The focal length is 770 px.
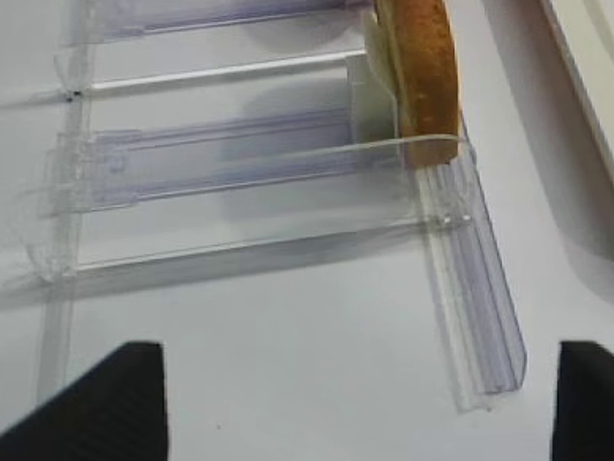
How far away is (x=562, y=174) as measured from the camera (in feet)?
1.101

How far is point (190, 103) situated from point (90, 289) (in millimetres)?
107

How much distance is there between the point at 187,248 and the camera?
1.100ft

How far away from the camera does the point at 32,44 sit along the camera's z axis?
0.415 metres

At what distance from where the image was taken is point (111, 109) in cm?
38.4

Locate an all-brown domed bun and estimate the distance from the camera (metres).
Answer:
(412, 32), 0.268 metres

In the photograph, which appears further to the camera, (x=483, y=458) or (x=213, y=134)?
(x=213, y=134)

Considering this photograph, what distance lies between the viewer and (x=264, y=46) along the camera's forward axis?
1.306 feet

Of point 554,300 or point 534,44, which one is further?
point 534,44

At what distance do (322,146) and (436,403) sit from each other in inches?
5.21

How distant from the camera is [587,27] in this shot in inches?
14.91

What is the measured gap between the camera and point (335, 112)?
1.206ft

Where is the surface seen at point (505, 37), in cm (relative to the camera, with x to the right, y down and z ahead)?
(10.1, -9.8, 38.5)

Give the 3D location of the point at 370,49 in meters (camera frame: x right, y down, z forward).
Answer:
(0.025, -0.073, 0.309)

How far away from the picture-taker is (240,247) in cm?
33.3

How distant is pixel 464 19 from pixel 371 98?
0.365ft

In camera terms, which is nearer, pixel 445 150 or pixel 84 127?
pixel 445 150

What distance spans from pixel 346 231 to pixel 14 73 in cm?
19.7
